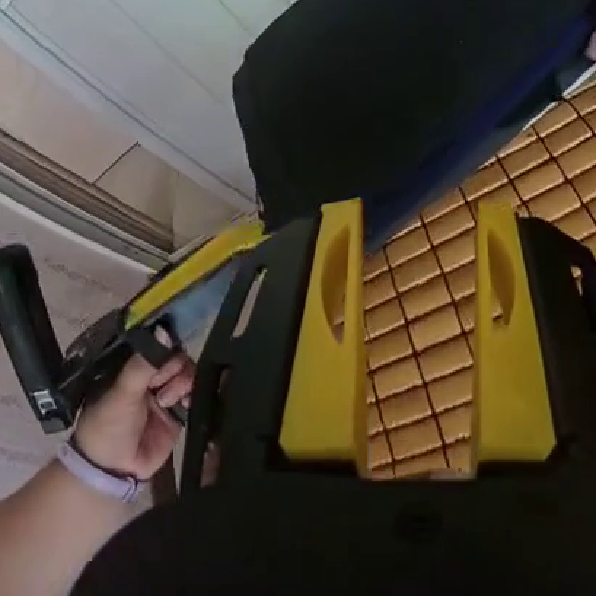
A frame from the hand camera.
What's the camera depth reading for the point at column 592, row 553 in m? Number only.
0.040

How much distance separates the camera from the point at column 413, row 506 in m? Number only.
0.052

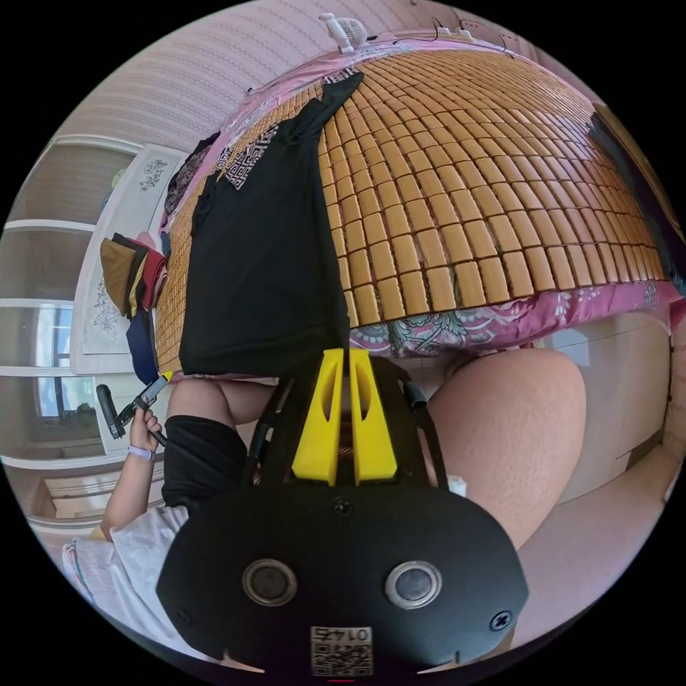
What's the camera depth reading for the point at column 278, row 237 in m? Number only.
0.248

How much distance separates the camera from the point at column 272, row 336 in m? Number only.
0.249

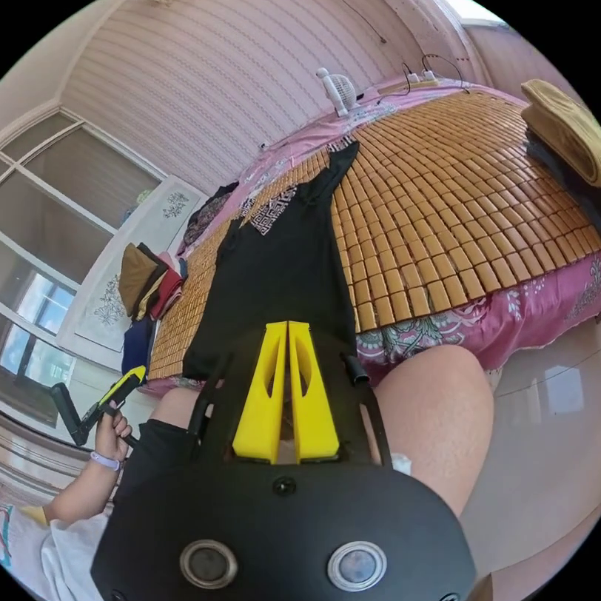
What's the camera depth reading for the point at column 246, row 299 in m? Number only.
0.467

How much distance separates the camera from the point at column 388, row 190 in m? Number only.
0.376

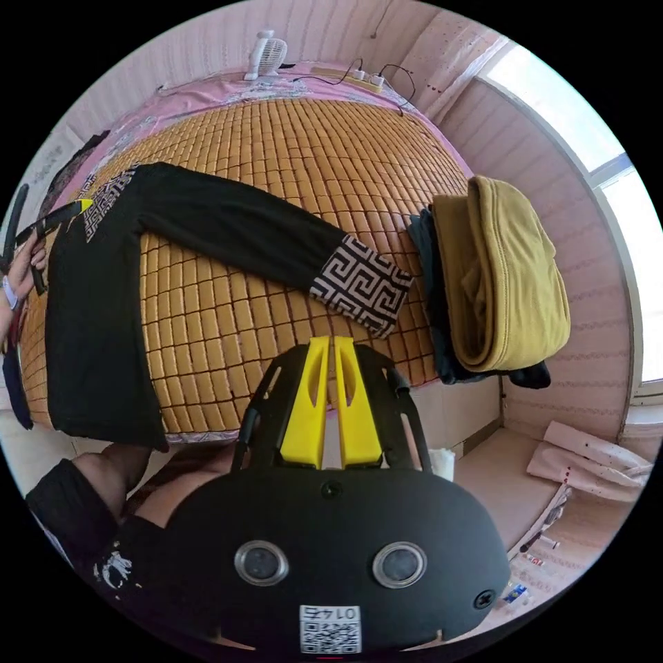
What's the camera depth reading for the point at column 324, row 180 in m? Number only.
0.280

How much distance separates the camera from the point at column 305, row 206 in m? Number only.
0.267

